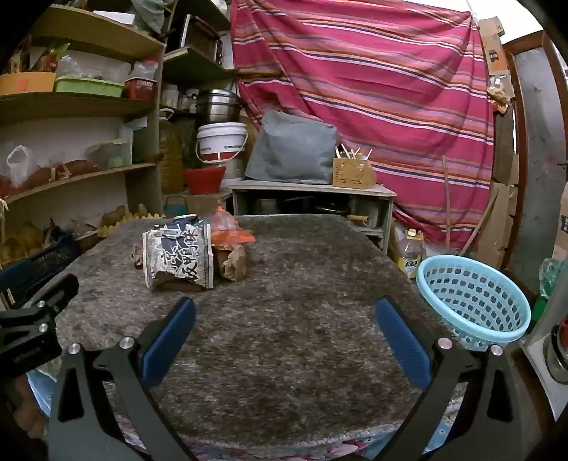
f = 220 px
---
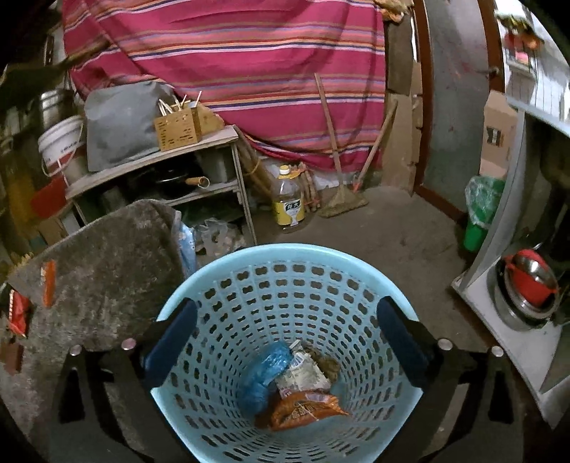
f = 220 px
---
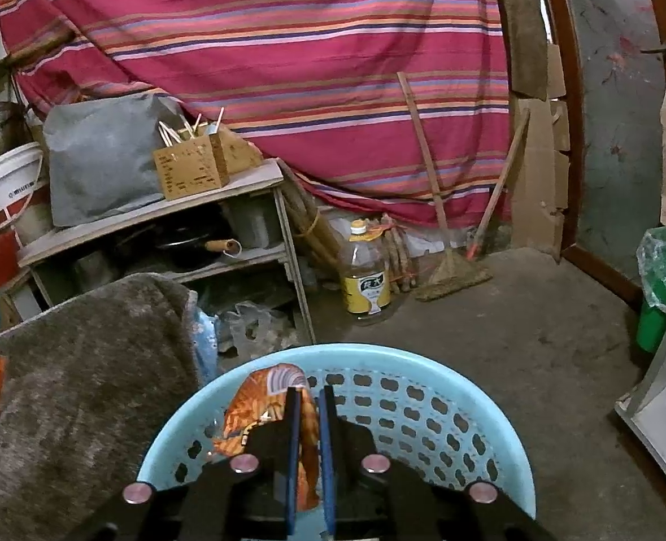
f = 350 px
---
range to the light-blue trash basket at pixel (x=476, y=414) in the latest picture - 21.1 centimetres.
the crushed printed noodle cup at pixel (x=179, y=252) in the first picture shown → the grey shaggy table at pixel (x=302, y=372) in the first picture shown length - 22.7 centimetres.
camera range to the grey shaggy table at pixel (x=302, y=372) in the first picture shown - 17.2 centimetres.
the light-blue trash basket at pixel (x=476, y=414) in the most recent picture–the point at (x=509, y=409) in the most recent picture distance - 69.8 centimetres.
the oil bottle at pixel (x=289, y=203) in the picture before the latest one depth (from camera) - 104.8 centimetres.
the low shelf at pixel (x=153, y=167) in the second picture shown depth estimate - 76.9 centimetres.
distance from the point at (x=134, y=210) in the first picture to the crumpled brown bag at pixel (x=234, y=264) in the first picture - 100.4 centimetres.
